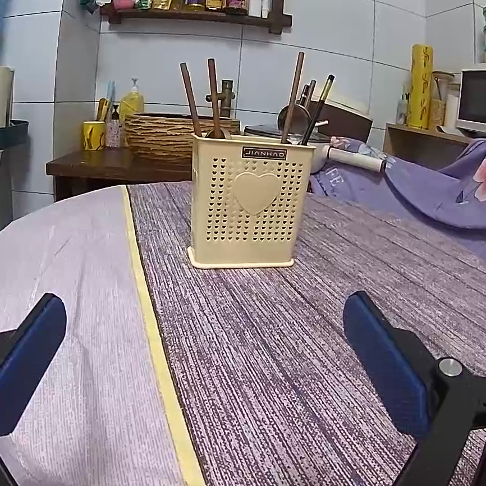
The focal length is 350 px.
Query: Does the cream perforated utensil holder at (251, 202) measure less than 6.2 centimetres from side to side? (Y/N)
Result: N
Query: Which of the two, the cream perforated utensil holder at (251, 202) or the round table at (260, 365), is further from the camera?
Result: the cream perforated utensil holder
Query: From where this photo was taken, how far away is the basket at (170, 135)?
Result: around 39 inches
